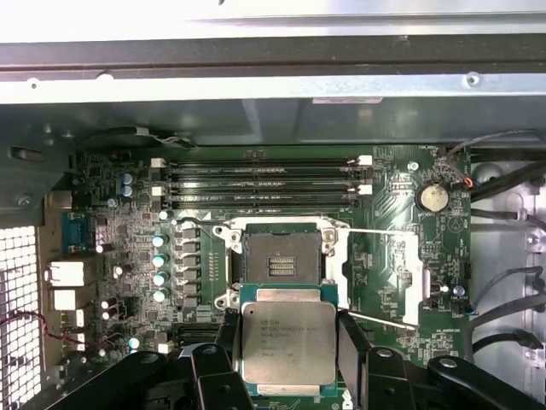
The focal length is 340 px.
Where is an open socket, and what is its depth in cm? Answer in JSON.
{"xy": [281, 257], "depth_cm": 25.5}
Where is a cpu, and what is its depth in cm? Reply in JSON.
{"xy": [287, 342], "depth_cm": 15.3}
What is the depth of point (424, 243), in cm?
25.6
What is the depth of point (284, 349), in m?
0.153
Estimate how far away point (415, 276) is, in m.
0.207
